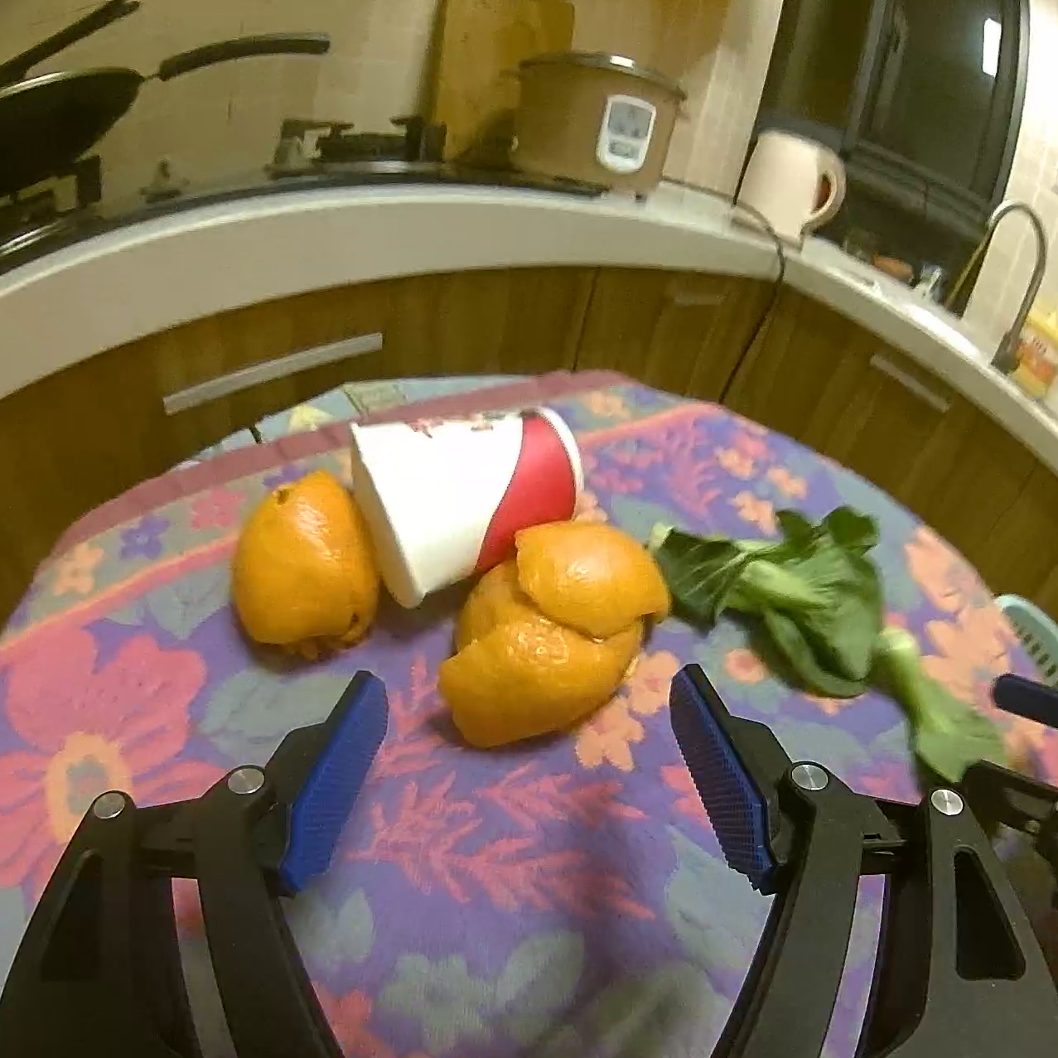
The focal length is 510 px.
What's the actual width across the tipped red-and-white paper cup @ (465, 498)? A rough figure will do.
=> approximately 0.08 metres
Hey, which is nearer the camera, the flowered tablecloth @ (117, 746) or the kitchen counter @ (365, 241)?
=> the flowered tablecloth
